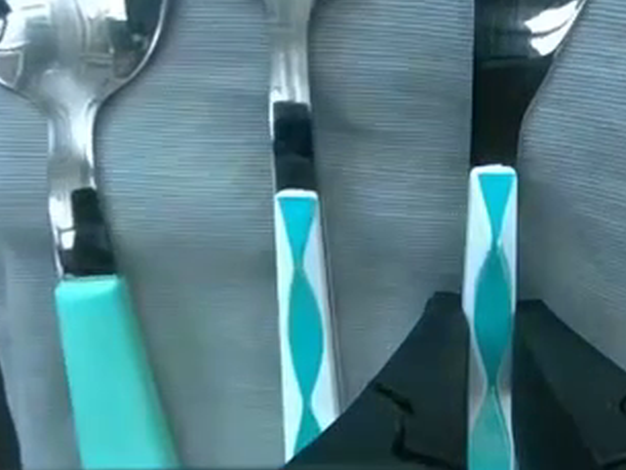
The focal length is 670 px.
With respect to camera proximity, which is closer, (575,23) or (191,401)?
(575,23)

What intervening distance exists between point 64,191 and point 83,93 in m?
0.017

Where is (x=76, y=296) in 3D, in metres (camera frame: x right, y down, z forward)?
(-0.038, 0.010, 0.119)

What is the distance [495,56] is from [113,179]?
6.4 cm

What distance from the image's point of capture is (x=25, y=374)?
134mm

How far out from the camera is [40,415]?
13.6 cm

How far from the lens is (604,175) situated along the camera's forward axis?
9.8 centimetres

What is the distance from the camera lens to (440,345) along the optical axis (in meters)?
0.085

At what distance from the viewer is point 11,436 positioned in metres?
0.155

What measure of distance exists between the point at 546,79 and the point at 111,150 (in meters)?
0.070

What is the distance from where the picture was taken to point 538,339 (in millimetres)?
85

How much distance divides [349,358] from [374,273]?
16mm

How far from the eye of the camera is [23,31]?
0.366 ft

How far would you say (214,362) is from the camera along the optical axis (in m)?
0.126

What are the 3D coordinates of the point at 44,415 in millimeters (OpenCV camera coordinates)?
(-49, 34, 136)

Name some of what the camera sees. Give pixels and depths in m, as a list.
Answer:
- fork [290, 62]: 0.102 m
- spoon [72, 42]: 0.110 m
- napkin [608, 165]: 0.097 m
